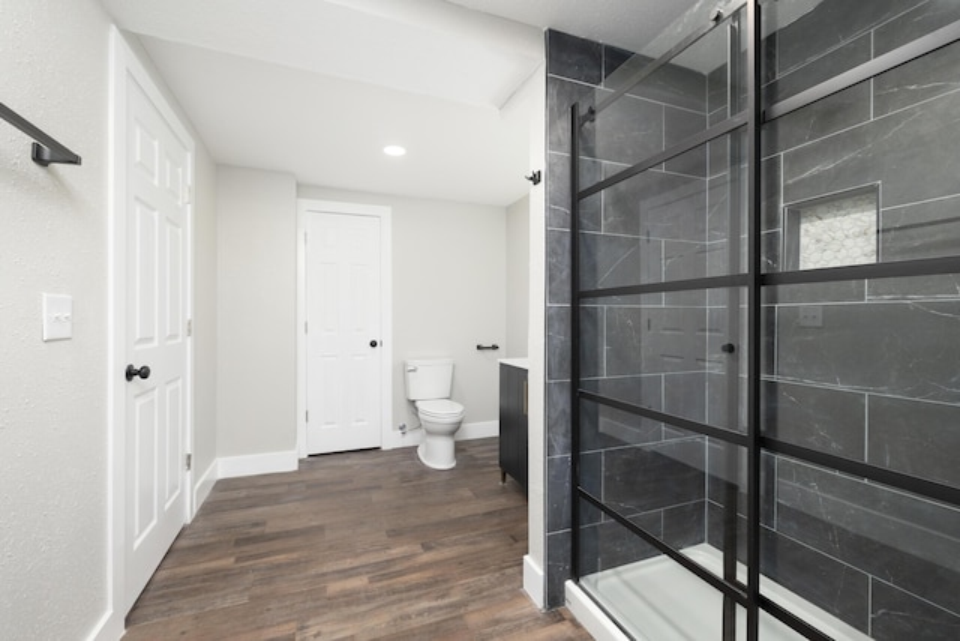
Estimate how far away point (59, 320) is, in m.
1.156
